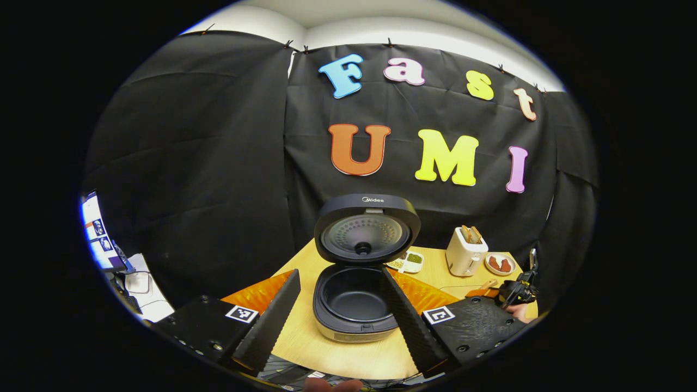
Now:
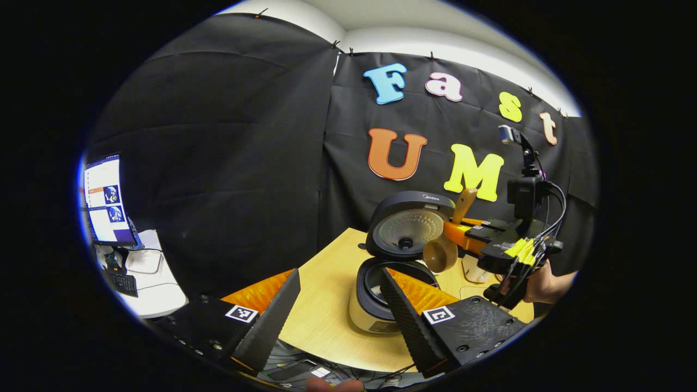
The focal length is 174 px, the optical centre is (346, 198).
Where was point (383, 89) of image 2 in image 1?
[340, 82]
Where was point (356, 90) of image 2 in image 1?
[312, 88]
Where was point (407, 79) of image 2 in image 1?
[363, 69]
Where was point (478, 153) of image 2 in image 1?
[449, 137]
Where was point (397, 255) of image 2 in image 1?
[357, 261]
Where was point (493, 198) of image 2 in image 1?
[472, 182]
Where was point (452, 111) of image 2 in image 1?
[415, 96]
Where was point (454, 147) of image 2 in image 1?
[421, 133]
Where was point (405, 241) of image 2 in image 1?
[361, 246]
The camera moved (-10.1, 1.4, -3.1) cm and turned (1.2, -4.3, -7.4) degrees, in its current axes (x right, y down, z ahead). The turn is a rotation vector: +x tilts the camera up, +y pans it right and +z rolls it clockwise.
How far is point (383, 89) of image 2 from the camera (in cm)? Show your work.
Match in image 1: (340, 82)
Lens distortion: too large to triangulate
Depth by eye ~ 79.9 cm
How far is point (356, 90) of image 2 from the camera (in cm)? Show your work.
Match in image 1: (312, 88)
Lens distortion: too large to triangulate
Depth by eye ~ 85.0 cm
